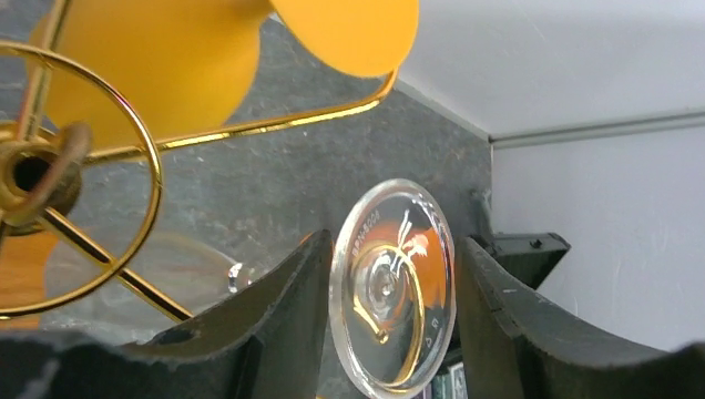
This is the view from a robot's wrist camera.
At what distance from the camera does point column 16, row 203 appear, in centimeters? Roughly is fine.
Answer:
10
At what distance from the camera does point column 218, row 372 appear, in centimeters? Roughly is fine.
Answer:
5
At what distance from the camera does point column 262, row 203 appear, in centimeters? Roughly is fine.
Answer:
55
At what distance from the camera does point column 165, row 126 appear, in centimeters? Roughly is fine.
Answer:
20
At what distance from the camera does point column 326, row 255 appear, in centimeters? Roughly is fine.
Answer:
13
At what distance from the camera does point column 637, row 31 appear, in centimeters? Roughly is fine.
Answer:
58
